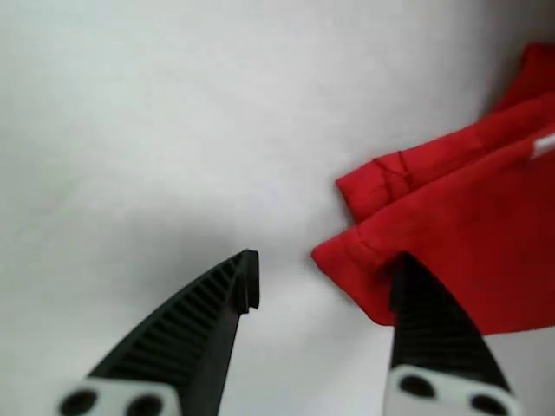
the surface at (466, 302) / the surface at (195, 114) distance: 11.3 cm
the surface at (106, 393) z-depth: 7.2 cm
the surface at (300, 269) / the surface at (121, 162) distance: 7.3 cm
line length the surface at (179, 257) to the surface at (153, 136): 4.6 cm
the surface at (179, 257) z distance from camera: 14.5 cm
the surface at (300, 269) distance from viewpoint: 14.8 cm
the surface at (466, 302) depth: 14.1 cm
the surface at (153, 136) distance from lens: 12.6 cm
